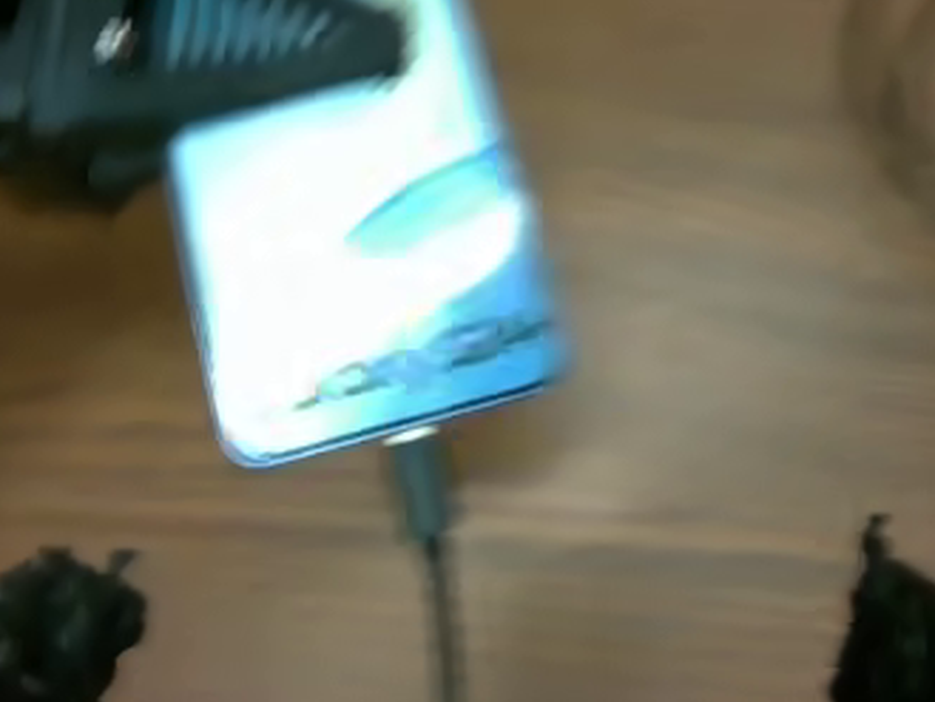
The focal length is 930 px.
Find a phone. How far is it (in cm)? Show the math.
Location: (356, 211)
Endpoints: (171, 154), (490, 84)
Apparent span = √((490 − 171)² + (154 − 84)²) = 327 px
Physical span ≈ 7.3 cm
Distance = focal length × physical span ÷ apparent span = 930 × 7.3 ÷ 327 = 20.8 cm
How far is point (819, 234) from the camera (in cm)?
37.2
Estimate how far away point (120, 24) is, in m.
0.186
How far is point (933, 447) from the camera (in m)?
0.349
